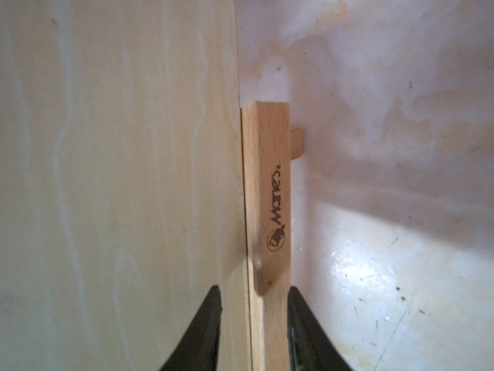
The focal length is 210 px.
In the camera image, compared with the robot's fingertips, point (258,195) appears higher.
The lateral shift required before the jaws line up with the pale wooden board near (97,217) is 2 in to the left.
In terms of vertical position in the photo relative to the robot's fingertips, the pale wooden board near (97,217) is further up.
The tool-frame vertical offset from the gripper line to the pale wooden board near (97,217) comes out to 2 in up.
